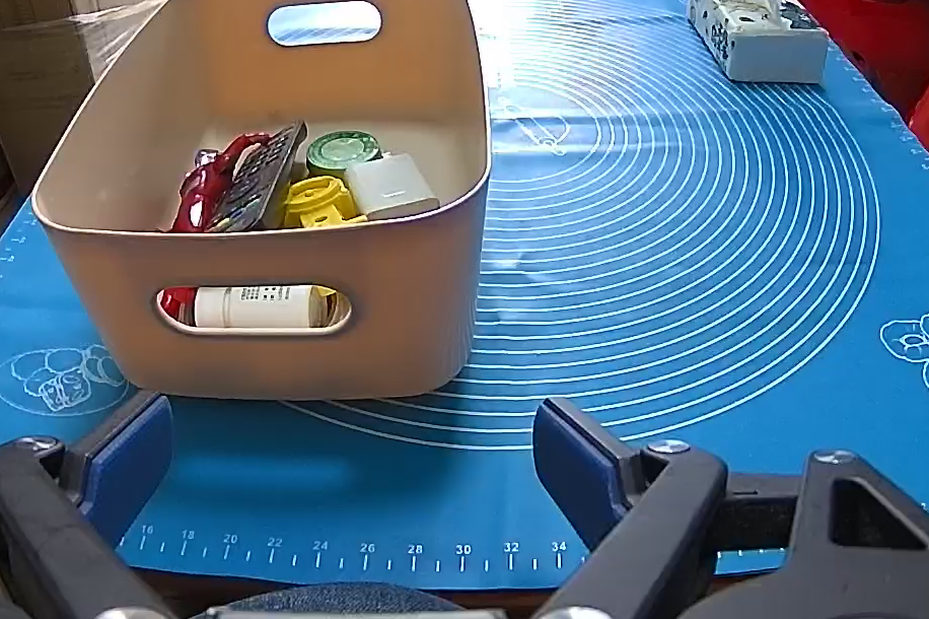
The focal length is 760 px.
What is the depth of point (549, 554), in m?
0.280
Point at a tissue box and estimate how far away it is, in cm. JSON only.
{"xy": [753, 26], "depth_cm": 53.3}
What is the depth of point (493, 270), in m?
0.420
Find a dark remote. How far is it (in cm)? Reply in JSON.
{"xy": [261, 179], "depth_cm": 43.3}
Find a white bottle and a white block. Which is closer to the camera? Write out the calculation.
White bottle: pixel (256, 307), depth ≈ 36.5 cm
White block: pixel (392, 186), depth ≈ 43.8 cm
Compare the depths: 36.5 < 43.8
Closer to the camera: white bottle
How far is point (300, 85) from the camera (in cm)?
55.2
